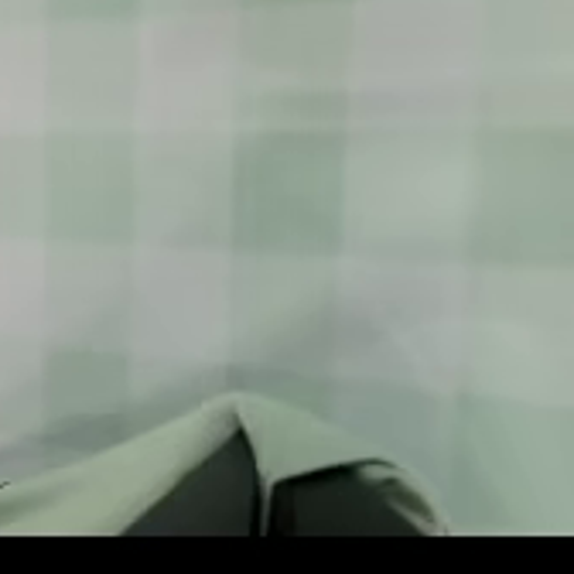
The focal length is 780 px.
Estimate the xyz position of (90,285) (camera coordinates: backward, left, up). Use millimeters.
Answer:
(-294, 74, 1)

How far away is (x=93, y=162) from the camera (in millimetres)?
288

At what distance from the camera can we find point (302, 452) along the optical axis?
17.3cm

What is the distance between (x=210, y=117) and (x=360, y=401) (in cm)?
10.8

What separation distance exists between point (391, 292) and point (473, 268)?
0.087 feet

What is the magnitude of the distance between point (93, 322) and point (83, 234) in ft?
0.111

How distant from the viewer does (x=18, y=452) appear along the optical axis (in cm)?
31.4

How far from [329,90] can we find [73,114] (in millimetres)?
101

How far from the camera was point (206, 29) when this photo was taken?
0.264 m

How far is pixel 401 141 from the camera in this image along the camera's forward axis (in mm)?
243

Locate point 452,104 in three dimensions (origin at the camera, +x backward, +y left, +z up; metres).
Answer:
(-0.235, -0.049, 0.054)

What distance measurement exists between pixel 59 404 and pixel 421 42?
0.189 m

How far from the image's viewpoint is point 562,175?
8.90 inches

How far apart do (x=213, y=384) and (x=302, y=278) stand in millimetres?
52

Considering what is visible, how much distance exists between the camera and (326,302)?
0.847 feet

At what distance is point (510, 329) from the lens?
0.236 metres

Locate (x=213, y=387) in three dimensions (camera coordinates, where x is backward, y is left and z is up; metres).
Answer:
(-0.278, 0.026, -0.036)

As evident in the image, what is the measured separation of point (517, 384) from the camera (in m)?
0.237
